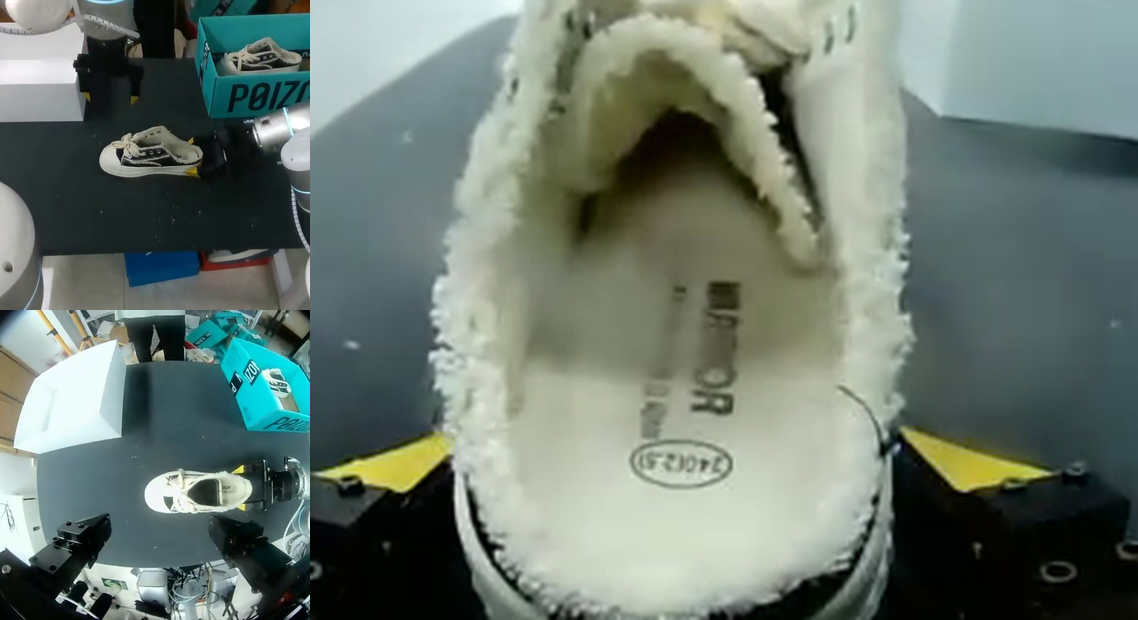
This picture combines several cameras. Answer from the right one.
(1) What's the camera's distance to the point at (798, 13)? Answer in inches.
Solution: about 6.2 inches
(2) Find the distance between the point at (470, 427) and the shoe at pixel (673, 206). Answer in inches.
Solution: about 3.8 inches
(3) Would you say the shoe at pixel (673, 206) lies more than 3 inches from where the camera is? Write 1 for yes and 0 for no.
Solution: 1
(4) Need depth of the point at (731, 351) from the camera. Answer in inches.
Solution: about 5.1 inches
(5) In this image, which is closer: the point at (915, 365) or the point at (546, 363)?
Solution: the point at (546, 363)
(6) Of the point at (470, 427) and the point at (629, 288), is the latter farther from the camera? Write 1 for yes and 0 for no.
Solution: 1
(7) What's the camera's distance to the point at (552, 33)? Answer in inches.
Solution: about 4.2 inches
